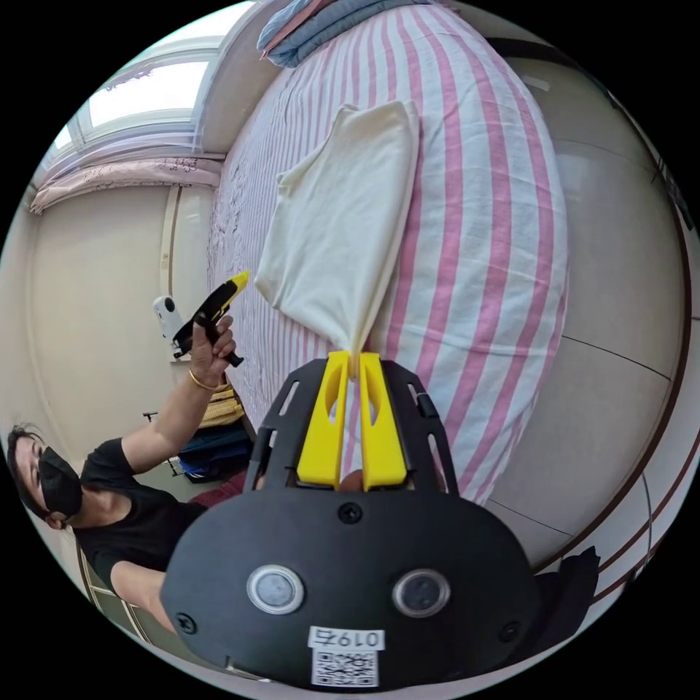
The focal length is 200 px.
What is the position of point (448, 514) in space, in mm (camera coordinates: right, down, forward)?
(26, 43, 42)

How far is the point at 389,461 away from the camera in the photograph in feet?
0.208

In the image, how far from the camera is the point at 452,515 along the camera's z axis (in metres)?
0.041

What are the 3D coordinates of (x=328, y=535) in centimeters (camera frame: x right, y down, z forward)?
(-0.6, 4.5, 3.9)

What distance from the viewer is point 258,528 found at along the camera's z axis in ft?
0.126

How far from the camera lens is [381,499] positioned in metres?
0.047

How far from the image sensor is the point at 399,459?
0.209ft

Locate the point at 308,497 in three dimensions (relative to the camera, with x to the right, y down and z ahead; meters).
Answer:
(-0.012, 0.039, 0.047)

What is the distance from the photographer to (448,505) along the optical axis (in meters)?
0.044

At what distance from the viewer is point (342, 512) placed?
0.148 feet

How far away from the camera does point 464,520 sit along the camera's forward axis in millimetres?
40

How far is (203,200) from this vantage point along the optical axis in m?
1.209
